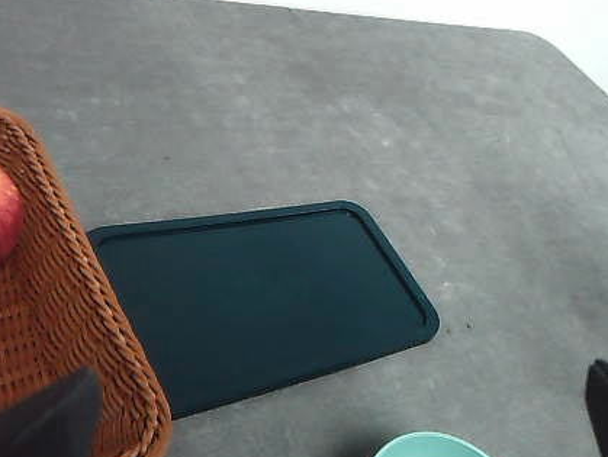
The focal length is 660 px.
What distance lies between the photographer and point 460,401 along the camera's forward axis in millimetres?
521

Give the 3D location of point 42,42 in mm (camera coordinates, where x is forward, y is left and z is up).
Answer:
(668, 256, 183)

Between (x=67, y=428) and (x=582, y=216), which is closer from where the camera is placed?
(x=67, y=428)

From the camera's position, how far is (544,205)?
0.781 meters

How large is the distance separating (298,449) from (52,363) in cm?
16.6

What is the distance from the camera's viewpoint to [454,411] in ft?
1.681

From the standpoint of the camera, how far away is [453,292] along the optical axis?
61.1cm

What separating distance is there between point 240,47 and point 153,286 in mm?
396

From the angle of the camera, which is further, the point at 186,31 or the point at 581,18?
the point at 581,18

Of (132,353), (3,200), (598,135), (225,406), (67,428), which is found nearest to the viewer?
(67,428)

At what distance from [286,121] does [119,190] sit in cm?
22.5

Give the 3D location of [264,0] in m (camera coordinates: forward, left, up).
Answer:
(0.897, 0.053, 0.309)

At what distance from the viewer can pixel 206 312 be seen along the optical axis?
0.496 meters

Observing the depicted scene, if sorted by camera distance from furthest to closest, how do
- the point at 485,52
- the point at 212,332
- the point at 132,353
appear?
the point at 485,52
the point at 212,332
the point at 132,353

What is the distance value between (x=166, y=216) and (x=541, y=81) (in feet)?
2.423

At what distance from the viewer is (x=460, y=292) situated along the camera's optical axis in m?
0.614

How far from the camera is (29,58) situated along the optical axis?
0.643 metres

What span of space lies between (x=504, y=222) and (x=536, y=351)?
0.177 m

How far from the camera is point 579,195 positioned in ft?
2.714

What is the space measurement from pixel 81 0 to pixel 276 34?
0.233 m

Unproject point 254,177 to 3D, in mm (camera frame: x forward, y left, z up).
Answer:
(632, 47, 49)

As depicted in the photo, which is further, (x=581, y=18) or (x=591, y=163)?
(x=581, y=18)

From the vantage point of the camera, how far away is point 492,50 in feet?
3.519
